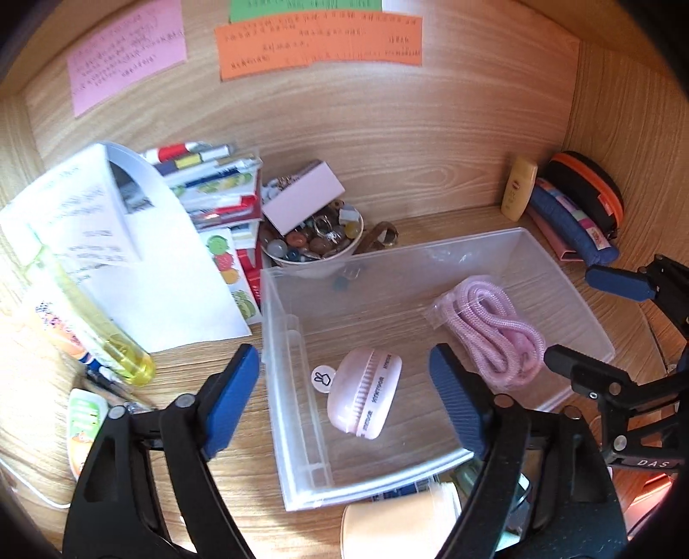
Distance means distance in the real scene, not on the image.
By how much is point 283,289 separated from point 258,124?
0.558ft

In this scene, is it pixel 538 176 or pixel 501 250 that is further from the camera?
pixel 538 176

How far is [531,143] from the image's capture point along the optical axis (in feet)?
1.010

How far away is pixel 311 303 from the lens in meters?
0.234

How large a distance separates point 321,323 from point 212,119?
234 millimetres

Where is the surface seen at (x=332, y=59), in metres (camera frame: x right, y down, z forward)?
(-0.012, -0.214, 0.194)

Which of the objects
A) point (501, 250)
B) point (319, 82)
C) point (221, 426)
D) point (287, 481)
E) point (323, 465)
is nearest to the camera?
point (221, 426)

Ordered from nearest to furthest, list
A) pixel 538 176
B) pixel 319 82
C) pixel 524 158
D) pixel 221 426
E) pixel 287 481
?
pixel 221 426, pixel 287 481, pixel 319 82, pixel 524 158, pixel 538 176

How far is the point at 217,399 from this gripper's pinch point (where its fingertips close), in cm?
7.2

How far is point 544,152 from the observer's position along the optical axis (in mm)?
322

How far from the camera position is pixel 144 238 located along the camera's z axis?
140 mm

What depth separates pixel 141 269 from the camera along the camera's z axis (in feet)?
0.520

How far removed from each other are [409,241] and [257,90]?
251 millimetres

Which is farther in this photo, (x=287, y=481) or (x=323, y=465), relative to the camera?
(x=323, y=465)

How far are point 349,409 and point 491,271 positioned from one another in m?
0.214

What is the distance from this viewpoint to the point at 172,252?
155 mm

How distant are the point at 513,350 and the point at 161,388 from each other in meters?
0.329

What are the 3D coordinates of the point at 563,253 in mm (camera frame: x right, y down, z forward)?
(313, -36, 283)

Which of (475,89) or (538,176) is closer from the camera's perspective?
(475,89)

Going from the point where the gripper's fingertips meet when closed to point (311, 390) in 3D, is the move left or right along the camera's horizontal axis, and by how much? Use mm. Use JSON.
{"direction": "left", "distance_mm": 28}

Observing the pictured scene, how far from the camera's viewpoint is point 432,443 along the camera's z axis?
16.8 cm

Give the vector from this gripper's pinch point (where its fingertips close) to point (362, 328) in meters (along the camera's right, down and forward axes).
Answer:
(0.017, 0.012, 0.113)

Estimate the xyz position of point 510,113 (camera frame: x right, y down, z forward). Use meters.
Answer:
(0.234, -0.234, 0.268)

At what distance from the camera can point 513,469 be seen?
1.67 inches

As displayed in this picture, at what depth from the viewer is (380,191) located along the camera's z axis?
1.052 ft

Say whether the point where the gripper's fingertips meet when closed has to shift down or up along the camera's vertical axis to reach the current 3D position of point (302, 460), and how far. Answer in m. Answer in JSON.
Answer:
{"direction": "down", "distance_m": 0.069}

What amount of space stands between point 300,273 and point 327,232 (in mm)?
64
